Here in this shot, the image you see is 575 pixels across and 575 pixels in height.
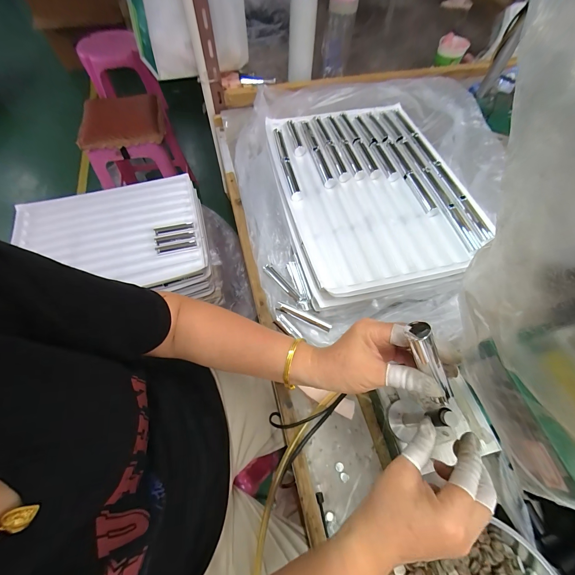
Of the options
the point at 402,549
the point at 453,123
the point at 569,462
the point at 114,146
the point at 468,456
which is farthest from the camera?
the point at 114,146

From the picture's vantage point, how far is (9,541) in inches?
6.47

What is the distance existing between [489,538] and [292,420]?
258mm

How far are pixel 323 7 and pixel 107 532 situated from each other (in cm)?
101.4

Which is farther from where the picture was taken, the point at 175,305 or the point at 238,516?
the point at 238,516

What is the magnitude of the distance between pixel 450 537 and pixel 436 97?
0.72 m

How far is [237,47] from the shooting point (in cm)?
68.7

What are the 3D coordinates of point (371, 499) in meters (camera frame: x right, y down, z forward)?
(0.075, 0.188, 0.240)

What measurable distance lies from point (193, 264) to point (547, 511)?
0.69m

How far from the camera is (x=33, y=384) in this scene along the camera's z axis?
0.18 m

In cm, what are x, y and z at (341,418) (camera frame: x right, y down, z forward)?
(7.8, 18.9, 39.2)

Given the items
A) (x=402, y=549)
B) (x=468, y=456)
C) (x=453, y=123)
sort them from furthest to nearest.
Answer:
(x=453, y=123) → (x=468, y=456) → (x=402, y=549)

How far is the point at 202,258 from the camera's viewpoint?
62.3cm

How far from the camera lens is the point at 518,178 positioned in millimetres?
156

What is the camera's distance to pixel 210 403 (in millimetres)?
406

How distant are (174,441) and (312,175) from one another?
1.516ft

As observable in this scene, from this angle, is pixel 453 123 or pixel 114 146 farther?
pixel 114 146

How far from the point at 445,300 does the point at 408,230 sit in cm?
12.8

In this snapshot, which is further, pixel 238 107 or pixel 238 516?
pixel 238 107

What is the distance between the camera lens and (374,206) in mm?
472

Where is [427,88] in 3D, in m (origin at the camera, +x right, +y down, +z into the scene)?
(0.298, -0.425, 0.577)

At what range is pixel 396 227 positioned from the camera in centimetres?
45.1

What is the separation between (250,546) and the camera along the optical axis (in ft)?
1.26
